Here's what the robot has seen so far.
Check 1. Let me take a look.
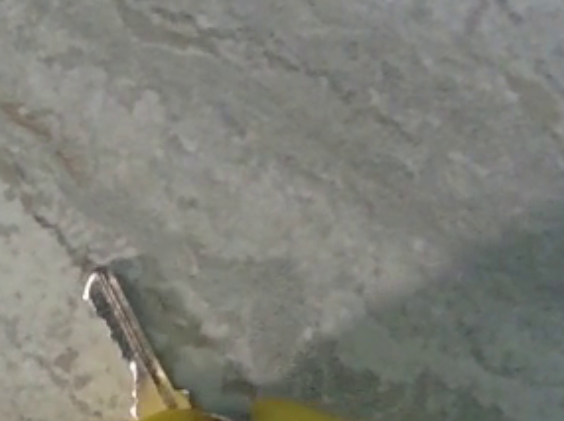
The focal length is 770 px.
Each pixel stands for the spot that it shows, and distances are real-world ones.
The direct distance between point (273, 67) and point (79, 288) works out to 1.5 inches.
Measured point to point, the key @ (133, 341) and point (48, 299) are 0.5 inches apart.
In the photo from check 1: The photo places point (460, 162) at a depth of 3.8 inches.
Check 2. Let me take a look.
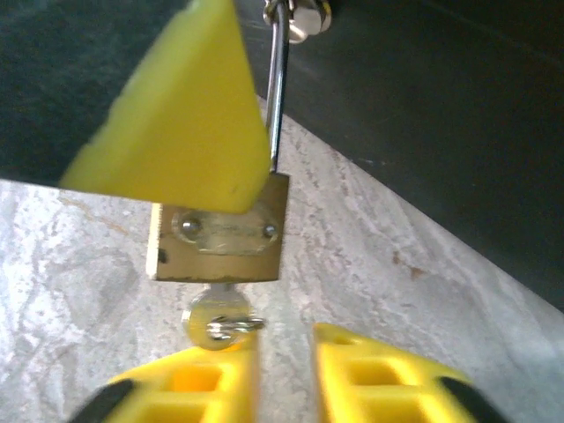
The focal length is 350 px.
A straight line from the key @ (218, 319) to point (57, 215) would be 4.0 inches long.
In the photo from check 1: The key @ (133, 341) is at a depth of 3.8 inches.
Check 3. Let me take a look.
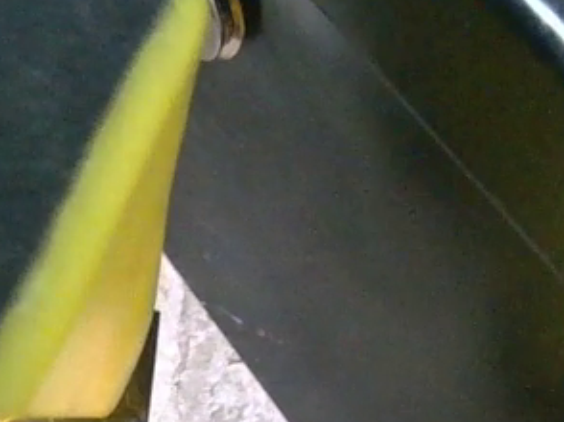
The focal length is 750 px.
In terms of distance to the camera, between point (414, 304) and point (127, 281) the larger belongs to point (414, 304).
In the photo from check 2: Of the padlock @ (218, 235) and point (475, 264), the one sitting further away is point (475, 264).
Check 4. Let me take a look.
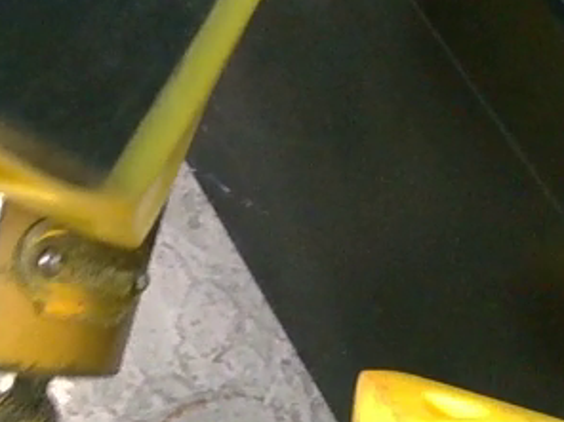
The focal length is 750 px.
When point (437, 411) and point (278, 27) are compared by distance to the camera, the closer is point (437, 411).
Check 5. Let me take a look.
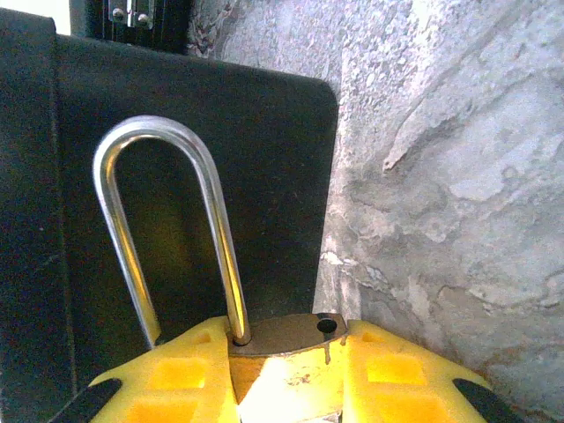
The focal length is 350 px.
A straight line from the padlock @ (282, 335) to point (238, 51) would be 5.3 inches long.
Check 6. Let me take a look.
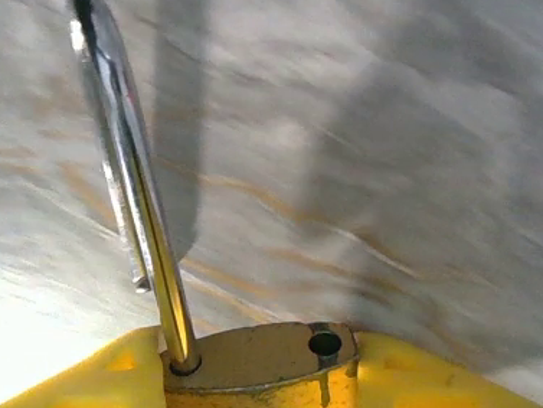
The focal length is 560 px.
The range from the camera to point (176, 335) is 3.2 inches.
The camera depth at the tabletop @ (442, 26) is 2.9 inches.
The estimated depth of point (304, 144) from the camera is 3.4 inches.
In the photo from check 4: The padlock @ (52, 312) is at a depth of 3.0 inches.
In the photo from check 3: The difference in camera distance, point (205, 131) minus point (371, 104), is 1.1 inches.
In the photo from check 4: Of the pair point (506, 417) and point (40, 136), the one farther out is point (506, 417).
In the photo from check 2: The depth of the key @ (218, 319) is 3.1 inches.
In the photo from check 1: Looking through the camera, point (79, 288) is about 3.8 inches away.
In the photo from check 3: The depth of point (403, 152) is 3.2 inches.
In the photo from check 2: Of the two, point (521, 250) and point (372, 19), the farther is point (521, 250).
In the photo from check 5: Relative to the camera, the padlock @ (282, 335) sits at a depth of 3.2 inches.
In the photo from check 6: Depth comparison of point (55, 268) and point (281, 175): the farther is point (55, 268).
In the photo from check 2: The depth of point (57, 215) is 5.5 inches.
